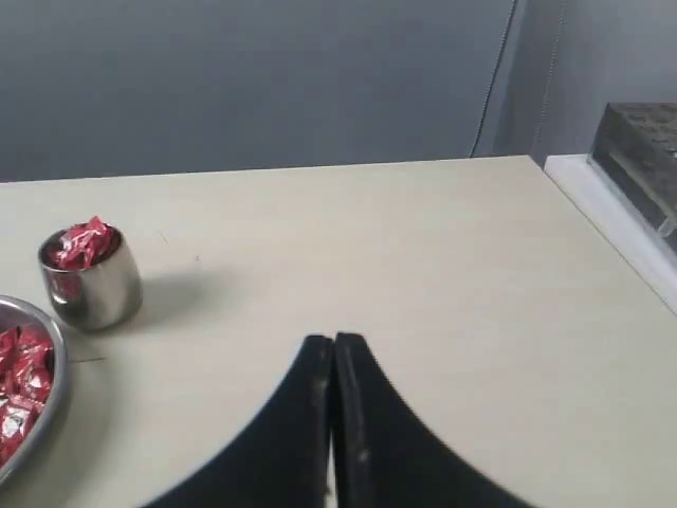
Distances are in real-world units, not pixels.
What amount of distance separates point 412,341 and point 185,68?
0.567 metres

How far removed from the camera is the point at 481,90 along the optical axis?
93.4cm

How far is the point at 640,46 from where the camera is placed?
2.341 feet

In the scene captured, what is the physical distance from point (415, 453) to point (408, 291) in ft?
1.449

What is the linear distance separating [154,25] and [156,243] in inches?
14.64

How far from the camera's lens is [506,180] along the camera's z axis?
0.672 m

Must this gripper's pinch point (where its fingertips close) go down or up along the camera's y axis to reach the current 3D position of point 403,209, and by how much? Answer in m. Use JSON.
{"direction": "up", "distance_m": 0.059}

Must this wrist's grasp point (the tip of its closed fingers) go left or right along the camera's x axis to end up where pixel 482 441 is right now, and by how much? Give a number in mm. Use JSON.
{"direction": "right", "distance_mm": 107}

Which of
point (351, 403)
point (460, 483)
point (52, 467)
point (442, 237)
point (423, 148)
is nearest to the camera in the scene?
point (460, 483)

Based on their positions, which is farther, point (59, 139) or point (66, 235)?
point (59, 139)

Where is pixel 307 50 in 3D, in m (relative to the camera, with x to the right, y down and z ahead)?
(-0.047, -0.284, 0.820)

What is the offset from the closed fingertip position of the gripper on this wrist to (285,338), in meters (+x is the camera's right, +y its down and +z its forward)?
(-0.045, 0.062, 0.339)

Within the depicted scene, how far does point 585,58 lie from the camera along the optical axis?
801mm

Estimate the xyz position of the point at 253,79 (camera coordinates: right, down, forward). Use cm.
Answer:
(-13.3, -24.1, 82.9)

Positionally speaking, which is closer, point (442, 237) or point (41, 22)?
point (442, 237)

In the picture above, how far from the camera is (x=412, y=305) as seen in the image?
1.616 ft

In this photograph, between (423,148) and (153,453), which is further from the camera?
(423,148)

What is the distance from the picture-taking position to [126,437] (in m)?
0.383

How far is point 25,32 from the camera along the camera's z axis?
2.402 feet

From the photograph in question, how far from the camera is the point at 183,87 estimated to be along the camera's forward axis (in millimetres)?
815

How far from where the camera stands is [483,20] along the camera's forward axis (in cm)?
85.5

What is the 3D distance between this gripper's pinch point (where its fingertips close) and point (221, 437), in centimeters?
30.1

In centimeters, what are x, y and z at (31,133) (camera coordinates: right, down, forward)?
(-47.2, -15.1, 81.3)

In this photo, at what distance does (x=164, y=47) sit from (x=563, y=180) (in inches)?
23.18

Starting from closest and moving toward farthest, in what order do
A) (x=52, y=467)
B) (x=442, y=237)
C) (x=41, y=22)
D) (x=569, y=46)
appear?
(x=52, y=467) → (x=442, y=237) → (x=41, y=22) → (x=569, y=46)

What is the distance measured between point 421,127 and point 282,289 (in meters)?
0.550

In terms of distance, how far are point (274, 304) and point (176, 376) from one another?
0.109 meters
